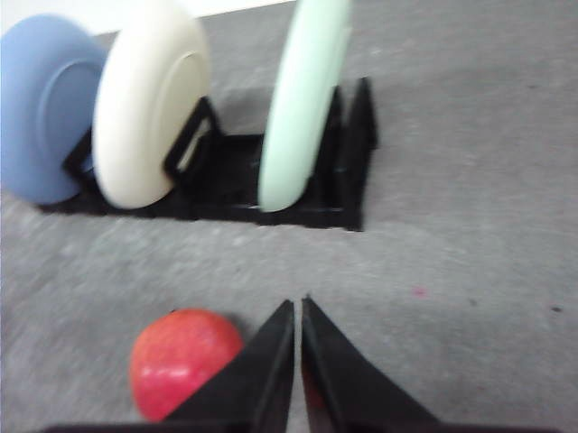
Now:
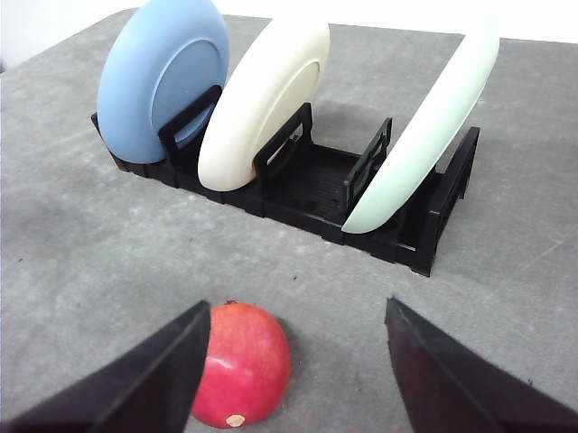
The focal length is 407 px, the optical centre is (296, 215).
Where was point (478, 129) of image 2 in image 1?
[368, 79]
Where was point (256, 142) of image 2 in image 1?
[159, 148]
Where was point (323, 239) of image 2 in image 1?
[257, 224]
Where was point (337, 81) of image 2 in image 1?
[239, 67]
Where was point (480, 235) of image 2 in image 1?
[400, 178]
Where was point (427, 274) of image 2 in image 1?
[359, 229]
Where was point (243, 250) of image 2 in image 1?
[182, 258]
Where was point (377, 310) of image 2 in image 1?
[321, 277]
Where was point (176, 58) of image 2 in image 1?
[55, 87]
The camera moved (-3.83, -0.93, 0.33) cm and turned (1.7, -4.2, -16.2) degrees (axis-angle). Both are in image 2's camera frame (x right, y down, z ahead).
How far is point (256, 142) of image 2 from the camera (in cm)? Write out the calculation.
In image 1: (159, 148)
Lens distortion: small
Corrected for the turn = (159, 148) rotated by (-1.7, 4.2, 16.2) degrees = (213, 131)
Parallax in x = 213 - 256 = -43 px
Pixels from centre = 213 - 296 = -83 px
Depth = (focal length × move right - pixels from centre × move ahead) / parallax = (407 × (-3.83) - (-83) × 0.33) / (-43) = (-1558.81 - (-27.39)) / (-43) = -1531.42 / (-43) = 35.6 cm
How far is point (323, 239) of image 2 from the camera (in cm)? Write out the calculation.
In image 1: (257, 224)
Lens distortion: small
Corrected for the turn = (257, 224) rotated by (-1.7, 4.2, 16.2) degrees = (284, 229)
Parallax in x = 284 - 323 = -39 px
Pixels from centre = 284 - 296 = -12 px
Depth = (focal length × move right - pixels from centre × move ahead) / parallax = (407 × (-3.83) - (-12) × 0.33) / (-39) = (-1558.81 - (-3.96)) / (-39) = -1554.85 / (-39) = 39.9 cm
